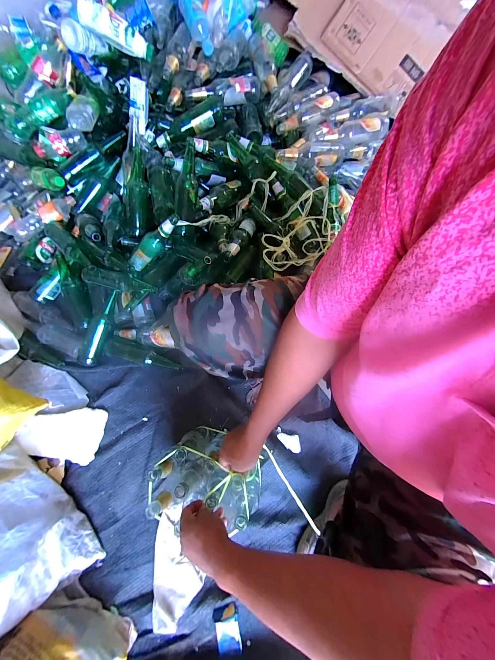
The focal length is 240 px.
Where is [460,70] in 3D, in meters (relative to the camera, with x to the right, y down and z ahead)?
(0.115, -0.140, 0.132)

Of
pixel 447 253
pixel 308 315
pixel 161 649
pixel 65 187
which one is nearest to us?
pixel 447 253

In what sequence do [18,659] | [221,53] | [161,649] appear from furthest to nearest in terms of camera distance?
[221,53] > [161,649] > [18,659]

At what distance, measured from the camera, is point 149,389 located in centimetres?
83.1

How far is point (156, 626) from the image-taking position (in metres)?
0.633

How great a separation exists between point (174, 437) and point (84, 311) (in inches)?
21.26

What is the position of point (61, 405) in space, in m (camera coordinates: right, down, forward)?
(-0.582, 0.234, 0.764)

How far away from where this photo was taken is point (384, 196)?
18.1 cm

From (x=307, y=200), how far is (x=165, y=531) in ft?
3.623

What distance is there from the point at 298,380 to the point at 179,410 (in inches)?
22.75

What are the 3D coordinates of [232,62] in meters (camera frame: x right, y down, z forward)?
(-0.050, -0.869, 0.797)

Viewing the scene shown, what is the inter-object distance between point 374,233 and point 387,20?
4.125ft

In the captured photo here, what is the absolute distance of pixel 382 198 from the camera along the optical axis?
181mm

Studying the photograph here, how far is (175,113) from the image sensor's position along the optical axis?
82.7 centimetres

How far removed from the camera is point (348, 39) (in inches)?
33.88

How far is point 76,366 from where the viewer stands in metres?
0.836

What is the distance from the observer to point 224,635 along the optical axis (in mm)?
651

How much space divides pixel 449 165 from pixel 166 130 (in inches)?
39.29

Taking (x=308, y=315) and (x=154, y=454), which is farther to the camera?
(x=154, y=454)

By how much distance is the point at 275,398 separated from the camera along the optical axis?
395 millimetres

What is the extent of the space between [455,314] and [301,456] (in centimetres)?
73.4

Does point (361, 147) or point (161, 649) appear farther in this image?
point (361, 147)

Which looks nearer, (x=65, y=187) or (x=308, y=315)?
(x=308, y=315)
